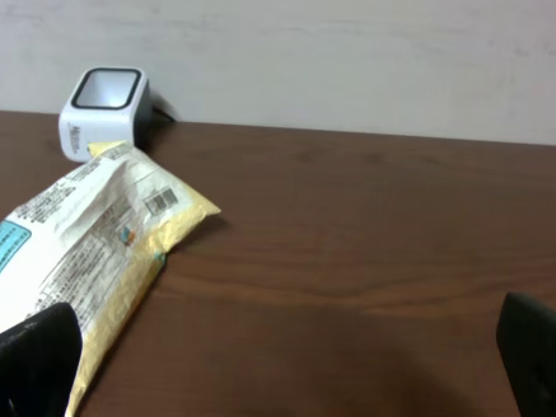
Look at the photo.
What's the approach distance from the fingertips to the packet at (x=78, y=246) in centimetres? Answer: 16.1 cm
Estimate how far the packet at (x=78, y=246) sits to the left or right of the gripper tips. (Unit: centimetres) Answer: left by 13.6 cm
